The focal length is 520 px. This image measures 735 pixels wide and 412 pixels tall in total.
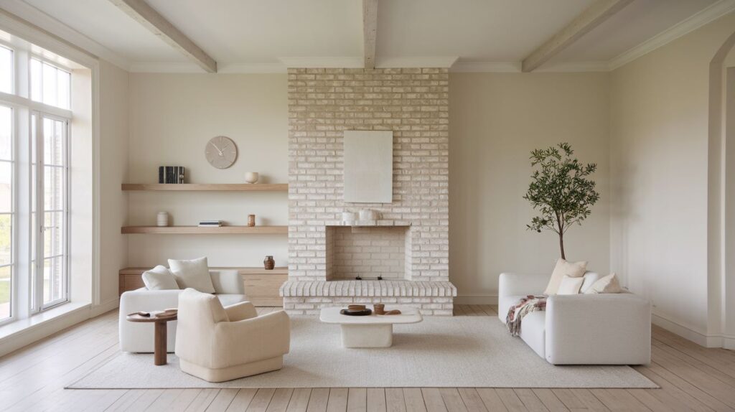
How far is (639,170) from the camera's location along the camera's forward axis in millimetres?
6238

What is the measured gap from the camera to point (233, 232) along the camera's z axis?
22.2 feet

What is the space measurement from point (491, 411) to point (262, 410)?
1.50 meters

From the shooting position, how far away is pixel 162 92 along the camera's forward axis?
23.1ft

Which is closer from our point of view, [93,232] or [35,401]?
[35,401]

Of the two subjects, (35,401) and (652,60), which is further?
(652,60)

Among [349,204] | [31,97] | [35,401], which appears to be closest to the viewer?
[35,401]

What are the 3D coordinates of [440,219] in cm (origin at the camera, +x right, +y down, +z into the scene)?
(93, 18, 662)

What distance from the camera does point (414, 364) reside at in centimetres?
432

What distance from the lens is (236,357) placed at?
390 cm

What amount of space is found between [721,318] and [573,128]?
3.02 metres

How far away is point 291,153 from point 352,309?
8.30 ft

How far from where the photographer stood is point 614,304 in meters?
4.28

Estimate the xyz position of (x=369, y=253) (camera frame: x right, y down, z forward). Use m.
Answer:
(0.02, 0.64, 6.98)

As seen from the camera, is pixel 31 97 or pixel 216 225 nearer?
pixel 31 97

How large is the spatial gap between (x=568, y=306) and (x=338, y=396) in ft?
6.62

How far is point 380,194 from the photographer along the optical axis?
6605 millimetres

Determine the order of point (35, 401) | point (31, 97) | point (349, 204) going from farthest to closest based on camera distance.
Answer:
1. point (349, 204)
2. point (31, 97)
3. point (35, 401)

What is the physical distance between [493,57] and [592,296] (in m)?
3.58

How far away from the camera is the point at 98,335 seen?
5.30 meters

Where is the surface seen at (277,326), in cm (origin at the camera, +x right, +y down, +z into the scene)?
(-71, 95, 408)

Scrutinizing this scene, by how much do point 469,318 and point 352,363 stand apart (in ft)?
7.21

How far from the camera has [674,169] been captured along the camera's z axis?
549cm
